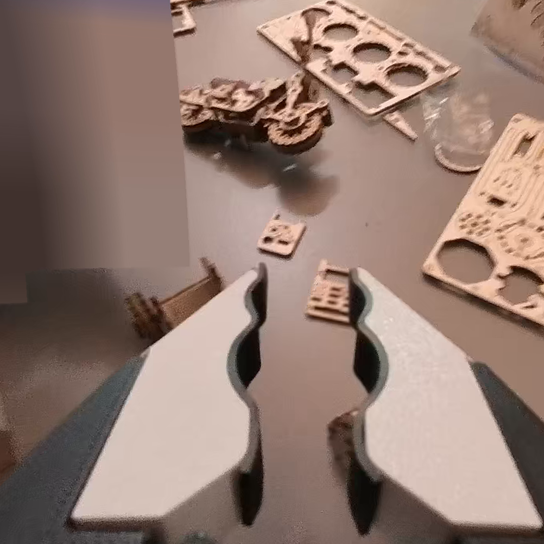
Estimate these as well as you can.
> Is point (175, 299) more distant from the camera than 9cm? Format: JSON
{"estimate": true}
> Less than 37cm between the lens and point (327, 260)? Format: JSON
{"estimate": true}
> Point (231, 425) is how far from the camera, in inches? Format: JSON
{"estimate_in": 3.0}
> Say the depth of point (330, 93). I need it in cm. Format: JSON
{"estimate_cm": 35.6}
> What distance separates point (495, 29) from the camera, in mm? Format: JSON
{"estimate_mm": 355}
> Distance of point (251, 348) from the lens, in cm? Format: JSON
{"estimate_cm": 10.4}
